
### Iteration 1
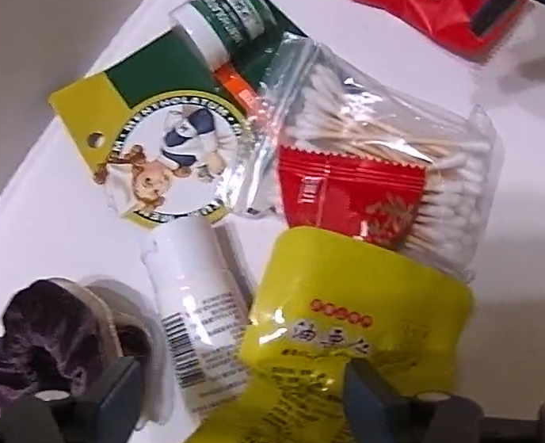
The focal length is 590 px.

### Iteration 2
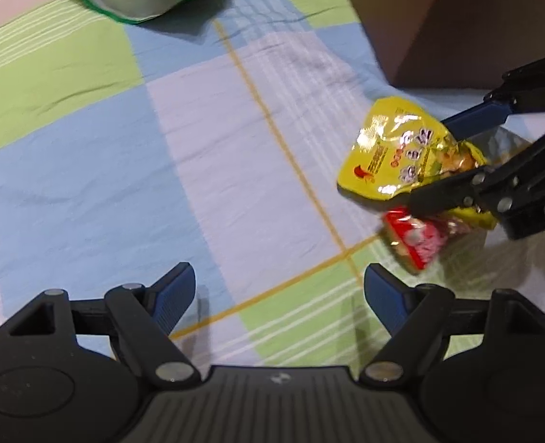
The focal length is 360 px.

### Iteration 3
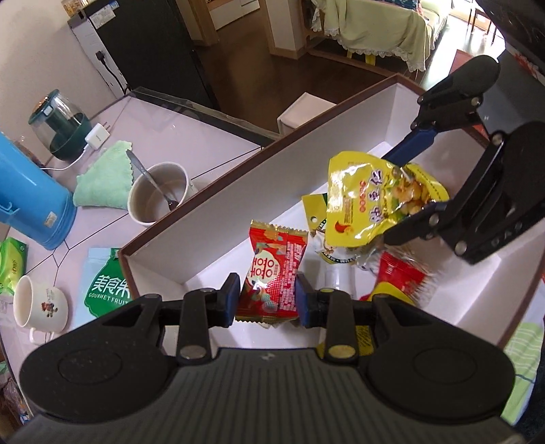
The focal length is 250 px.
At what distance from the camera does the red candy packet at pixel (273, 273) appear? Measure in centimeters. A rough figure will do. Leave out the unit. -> 15
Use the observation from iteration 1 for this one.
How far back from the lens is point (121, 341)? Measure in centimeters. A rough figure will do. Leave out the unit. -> 20
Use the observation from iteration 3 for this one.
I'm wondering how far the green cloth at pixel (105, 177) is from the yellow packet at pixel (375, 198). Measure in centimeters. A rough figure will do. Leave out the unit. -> 40
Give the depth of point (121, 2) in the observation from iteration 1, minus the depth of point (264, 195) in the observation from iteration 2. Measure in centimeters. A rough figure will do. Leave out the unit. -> 4
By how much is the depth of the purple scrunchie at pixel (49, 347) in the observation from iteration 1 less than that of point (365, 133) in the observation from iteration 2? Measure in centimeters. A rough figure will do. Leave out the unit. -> 3
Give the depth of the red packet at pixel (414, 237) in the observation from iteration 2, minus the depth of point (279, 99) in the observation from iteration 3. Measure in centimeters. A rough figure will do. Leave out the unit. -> -133
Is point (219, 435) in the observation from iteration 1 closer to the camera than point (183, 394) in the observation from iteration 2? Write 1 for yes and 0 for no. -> 0
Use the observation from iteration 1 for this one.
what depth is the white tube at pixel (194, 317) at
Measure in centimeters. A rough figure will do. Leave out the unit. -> 19
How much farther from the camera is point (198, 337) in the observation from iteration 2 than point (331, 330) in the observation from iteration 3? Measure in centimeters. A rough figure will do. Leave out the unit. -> 12
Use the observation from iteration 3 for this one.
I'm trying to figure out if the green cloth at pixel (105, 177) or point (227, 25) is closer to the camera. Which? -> green cloth at pixel (105, 177)
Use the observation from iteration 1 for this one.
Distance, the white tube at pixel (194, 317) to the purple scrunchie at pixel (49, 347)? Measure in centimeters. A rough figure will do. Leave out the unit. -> 5
